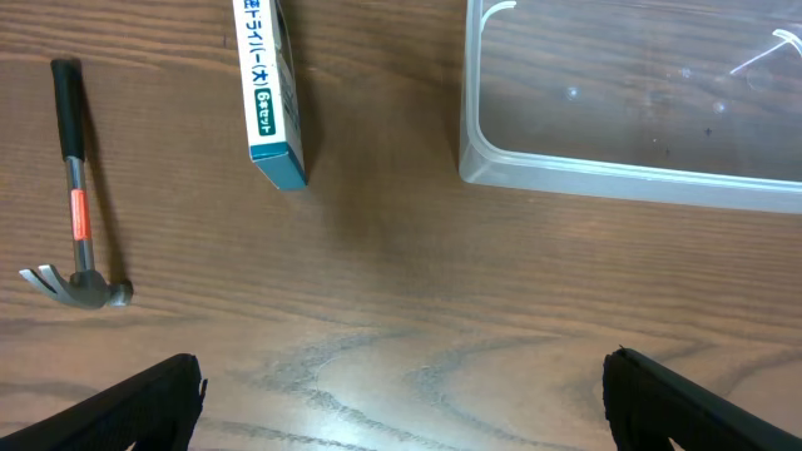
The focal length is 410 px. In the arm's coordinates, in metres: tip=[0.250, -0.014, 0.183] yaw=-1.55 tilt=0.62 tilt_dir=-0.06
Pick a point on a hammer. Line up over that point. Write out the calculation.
Hammer: pixel (84, 293)
Where the gripper would land: (386, 318)
Offset right in the picture ≈ -0.186 m
Offset up in the picture ≈ 0.015 m
Picture right, in the arm's axes = (cos(yaw), sin(yaw)) = (cos(-1.55), sin(-1.55)) = (0.021, -1.000)
Picture up, in the arm's axes = (-sin(yaw), cos(yaw)) = (1.000, 0.021)
Move = offset right · picture right + offset up · picture up = -0.186 · (0.021, -1.000) + 0.015 · (1.000, 0.021) = (0.011, 0.186) m
Target = tip + move = (0.250, -0.014) + (0.011, 0.186) = (0.261, 0.172) m
Length of the move = √(0.011² + 0.186²) = 0.186 m
Lined up to begin with (within 0.02 m)? 0.186 ≥ 0.02, so no
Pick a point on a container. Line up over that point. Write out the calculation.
Container: pixel (633, 95)
Where the gripper would land: (386, 318)
Offset right in the picture ≈ 0.192 m
Offset up in the picture ≈ 0.173 m
Picture right, in the arm's axes = (cos(yaw), sin(yaw)) = (cos(-1.55), sin(-1.55)) = (0.021, -1.000)
Picture up, in the arm's axes = (-sin(yaw), cos(yaw)) = (1.000, 0.021)
Move = offset right · picture right + offset up · picture up = 0.192 · (0.021, -1.000) + 0.173 · (1.000, 0.021) = (0.177, -0.188) m
Target = tip + move = (0.250, -0.014) + (0.177, -0.188) = (0.427, -0.202) m
Length of the move = √(0.177² + (-0.188)²) = 0.258 m
Lined up to begin with (within 0.02 m)? 0.258 ≥ 0.02, so no
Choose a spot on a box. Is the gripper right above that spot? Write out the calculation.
Box: pixel (263, 39)
Where the gripper would land: (386, 318)
Offset right in the picture ≈ -0.075 m
Offset up in the picture ≈ 0.160 m
Picture right, in the arm's axes = (cos(yaw), sin(yaw)) = (cos(-1.55), sin(-1.55)) = (0.021, -1.000)
Picture up, in the arm's axes = (-sin(yaw), cos(yaw)) = (1.000, 0.021)
Move = offset right · picture right + offset up · picture up = -0.075 · (0.021, -1.000) + 0.160 · (1.000, 0.021) = (0.158, 0.078) m
Target = tip + move = (0.250, -0.014) + (0.158, 0.078) = (0.408, 0.064) m
Length of the move = √(0.158² + 0.078²) = 0.176 m
Lined up (within 0.02 m)? 0.176 ≥ 0.02, so no
